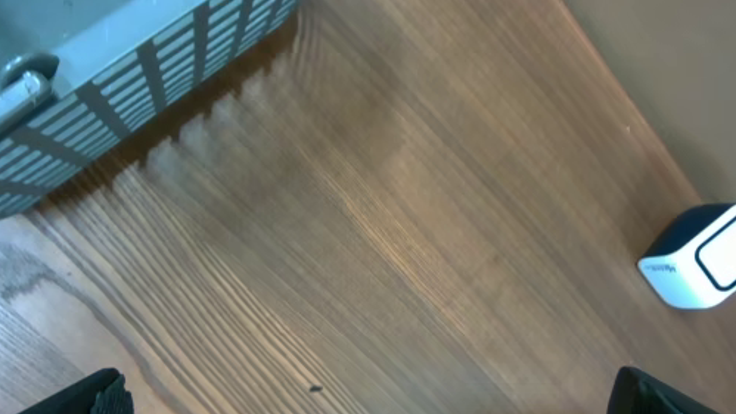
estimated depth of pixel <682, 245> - 545 mm
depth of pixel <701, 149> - 605 mm
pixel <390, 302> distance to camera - 498 mm
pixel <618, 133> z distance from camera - 602 mm
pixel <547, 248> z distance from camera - 559 mm
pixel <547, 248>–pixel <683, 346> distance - 245 mm
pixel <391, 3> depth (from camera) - 523 mm
